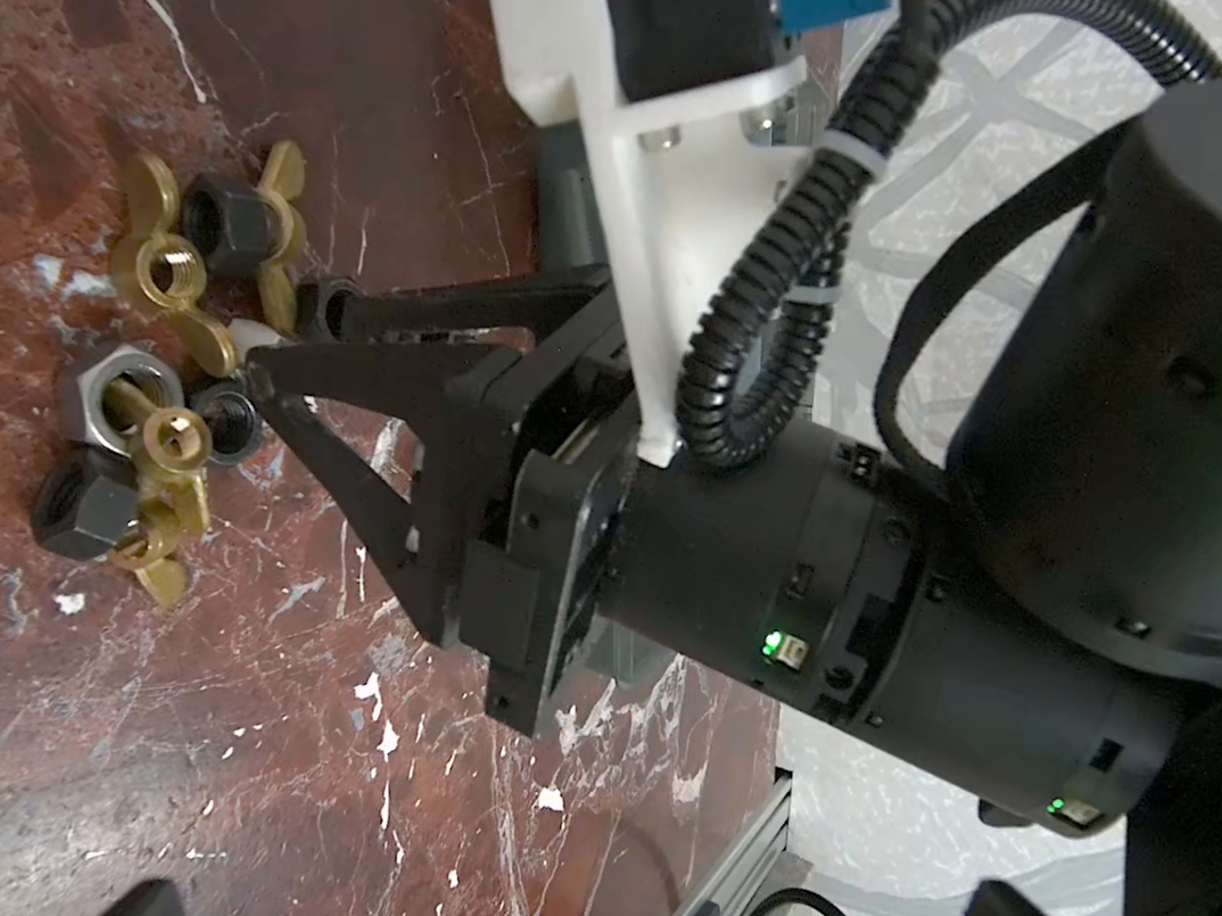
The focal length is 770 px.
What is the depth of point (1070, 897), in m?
0.666
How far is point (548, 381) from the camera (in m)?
0.148
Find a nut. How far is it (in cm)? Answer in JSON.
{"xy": [89, 494], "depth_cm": 16.7}
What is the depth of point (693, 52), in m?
0.114
